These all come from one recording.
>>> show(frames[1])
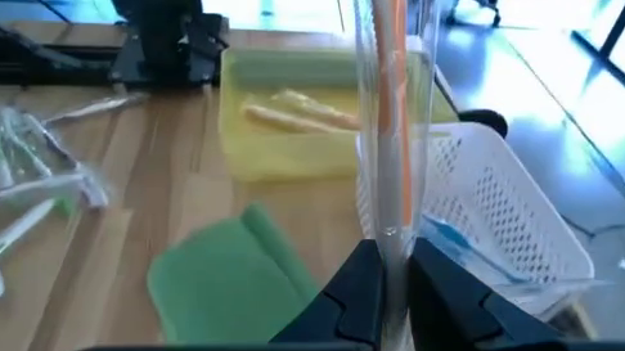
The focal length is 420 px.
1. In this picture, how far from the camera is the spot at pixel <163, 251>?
38.1 centimeters
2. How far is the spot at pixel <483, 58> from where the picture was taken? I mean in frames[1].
258.5 centimeters
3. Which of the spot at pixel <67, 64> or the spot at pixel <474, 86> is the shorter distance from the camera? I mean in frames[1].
the spot at pixel <67, 64>
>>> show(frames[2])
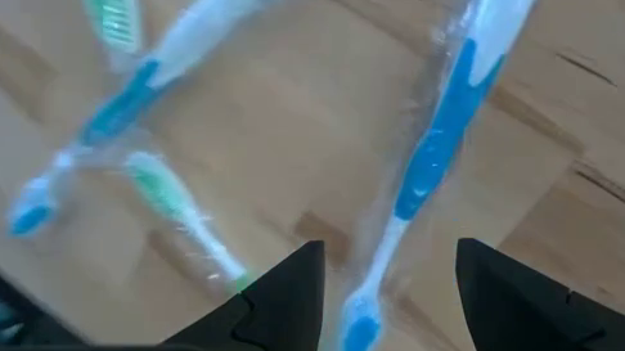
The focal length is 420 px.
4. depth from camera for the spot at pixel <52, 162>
20.5 centimeters
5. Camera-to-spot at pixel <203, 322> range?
6.6 centimeters
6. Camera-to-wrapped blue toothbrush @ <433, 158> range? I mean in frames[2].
13.0 centimeters
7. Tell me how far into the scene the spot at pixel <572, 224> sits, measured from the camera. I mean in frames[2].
11.8 centimeters
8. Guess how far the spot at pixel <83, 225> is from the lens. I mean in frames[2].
20.9 centimeters
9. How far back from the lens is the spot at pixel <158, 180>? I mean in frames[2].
17.7 centimeters
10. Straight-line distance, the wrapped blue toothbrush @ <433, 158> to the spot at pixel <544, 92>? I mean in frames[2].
3.7 centimeters
